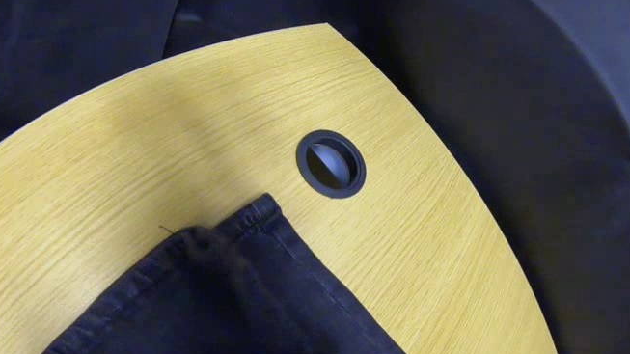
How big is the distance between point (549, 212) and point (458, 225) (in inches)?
4.30

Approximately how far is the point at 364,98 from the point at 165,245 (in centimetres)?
20.0

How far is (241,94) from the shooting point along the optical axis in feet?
0.642

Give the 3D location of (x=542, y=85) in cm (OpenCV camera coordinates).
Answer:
(18.1, -10.0, 19.5)

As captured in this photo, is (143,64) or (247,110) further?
(143,64)

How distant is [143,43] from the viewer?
367 mm

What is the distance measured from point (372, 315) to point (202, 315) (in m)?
0.102

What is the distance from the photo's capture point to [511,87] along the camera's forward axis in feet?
0.713

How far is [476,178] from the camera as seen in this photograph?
292 millimetres

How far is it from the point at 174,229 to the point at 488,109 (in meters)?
0.268

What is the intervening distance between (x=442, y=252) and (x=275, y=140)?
15.6cm

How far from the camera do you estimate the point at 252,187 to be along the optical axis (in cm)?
16.8

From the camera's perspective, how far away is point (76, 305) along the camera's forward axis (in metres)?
0.097

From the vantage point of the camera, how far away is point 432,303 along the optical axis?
0.192 metres

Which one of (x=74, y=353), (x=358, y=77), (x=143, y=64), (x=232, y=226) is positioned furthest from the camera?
(x=143, y=64)

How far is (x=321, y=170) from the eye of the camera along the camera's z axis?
0.197 metres

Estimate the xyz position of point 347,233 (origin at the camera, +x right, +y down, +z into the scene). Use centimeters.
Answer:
(2.0, 3.9, 18.3)

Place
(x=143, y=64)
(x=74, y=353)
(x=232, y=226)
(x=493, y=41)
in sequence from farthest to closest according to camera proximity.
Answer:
(x=143, y=64)
(x=493, y=41)
(x=232, y=226)
(x=74, y=353)

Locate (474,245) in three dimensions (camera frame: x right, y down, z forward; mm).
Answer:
(143, 64, 244)

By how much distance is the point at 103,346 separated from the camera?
0.089 m

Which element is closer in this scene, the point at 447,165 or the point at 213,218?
the point at 213,218

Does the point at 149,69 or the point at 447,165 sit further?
the point at 447,165

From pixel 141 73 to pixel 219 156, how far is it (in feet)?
0.290
